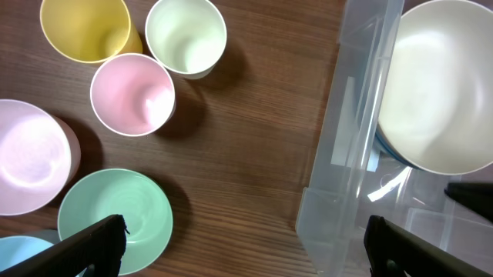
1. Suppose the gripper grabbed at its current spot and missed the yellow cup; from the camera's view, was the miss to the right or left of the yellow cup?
right
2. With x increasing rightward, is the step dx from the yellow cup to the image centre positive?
yes
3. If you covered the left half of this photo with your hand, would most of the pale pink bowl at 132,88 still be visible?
no
